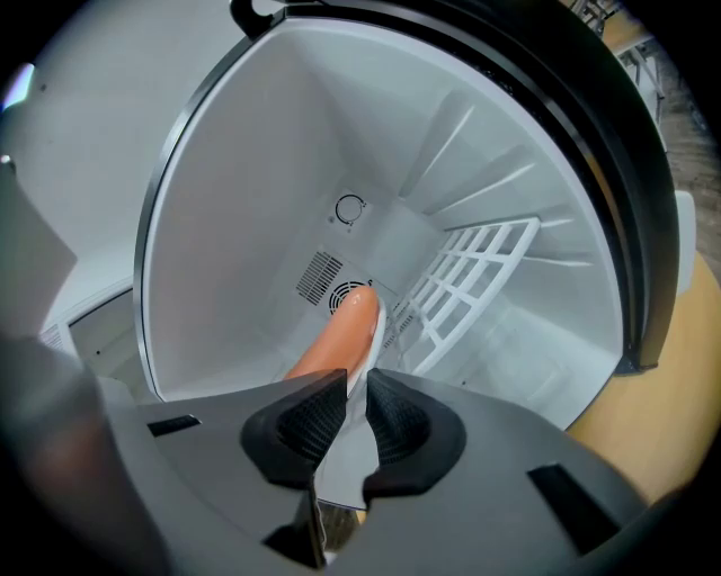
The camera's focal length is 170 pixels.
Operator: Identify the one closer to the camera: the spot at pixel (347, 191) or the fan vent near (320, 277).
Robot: The nearer one is the spot at pixel (347, 191).
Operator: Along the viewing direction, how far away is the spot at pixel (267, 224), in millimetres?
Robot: 169 mm.
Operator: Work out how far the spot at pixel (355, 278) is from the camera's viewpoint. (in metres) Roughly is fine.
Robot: The camera is 0.27 m from the spot at pixel (355, 278).
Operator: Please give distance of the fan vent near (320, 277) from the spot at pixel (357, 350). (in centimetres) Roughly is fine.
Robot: Around 17 cm.
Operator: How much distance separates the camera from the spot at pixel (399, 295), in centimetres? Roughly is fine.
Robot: Depth: 27 cm.
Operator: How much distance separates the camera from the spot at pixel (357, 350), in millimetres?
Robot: Roughly 138 mm.
